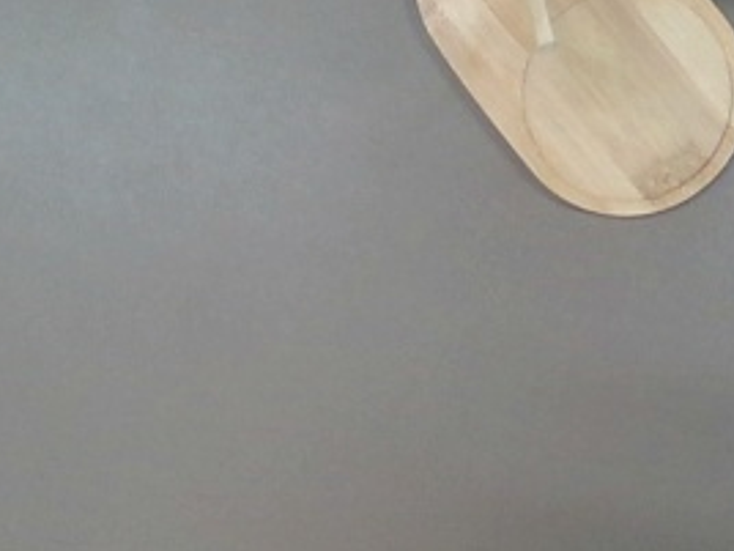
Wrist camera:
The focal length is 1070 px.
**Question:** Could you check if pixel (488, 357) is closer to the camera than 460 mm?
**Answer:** No

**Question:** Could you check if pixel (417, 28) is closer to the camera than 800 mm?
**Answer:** Yes

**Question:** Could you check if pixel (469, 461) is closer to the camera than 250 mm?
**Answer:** No

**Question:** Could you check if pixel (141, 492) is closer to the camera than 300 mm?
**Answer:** No

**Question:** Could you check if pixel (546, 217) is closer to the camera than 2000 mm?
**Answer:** Yes

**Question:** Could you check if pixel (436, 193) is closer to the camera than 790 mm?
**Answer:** Yes

